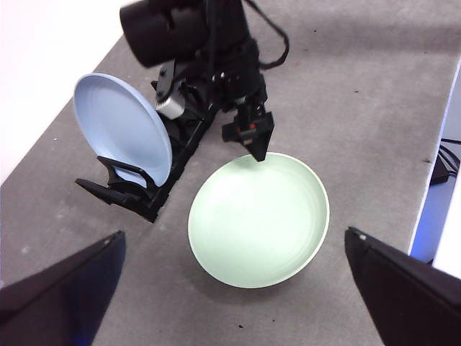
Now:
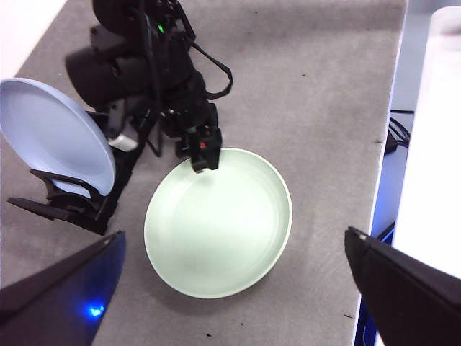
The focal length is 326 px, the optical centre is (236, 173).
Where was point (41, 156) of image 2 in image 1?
[108, 146]
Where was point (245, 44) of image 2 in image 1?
[302, 59]
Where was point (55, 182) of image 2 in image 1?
[117, 170]
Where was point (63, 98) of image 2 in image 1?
[136, 94]
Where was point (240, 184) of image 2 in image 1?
[284, 188]
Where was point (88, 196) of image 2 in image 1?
[145, 186]
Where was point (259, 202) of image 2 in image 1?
[301, 207]
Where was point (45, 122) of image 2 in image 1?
[116, 116]
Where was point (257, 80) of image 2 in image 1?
[310, 93]
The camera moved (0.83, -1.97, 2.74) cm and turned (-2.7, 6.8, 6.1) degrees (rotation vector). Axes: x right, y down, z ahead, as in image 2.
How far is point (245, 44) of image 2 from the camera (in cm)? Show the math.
Same point in image 1: (302, 59)
Lens distortion: small
Corrected for the turn = (302, 59) rotated by (2.7, -6.8, -6.1) degrees = (250, 39)
Shift in x = 250 - 245 = 5 px, too small to triangulate
Estimated depth ≈ 57.4 cm
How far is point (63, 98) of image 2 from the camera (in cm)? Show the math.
Same point in image 1: (136, 94)
Lens distortion: small
Corrected for the turn = (136, 94) rotated by (2.7, -6.8, -6.1) degrees = (81, 87)
Shift in x = 81 - 63 = 18 px
Pixels from centre = 81 - 236 = -155 px
Depth = (focal length · move right - pixels from centre · move ahead) / shift = (326 · 0.83 - (-155) · 2.74) / 18 = (270.58 - (-424.7)) / 18 = 695.28 / 18 = 38.6 cm
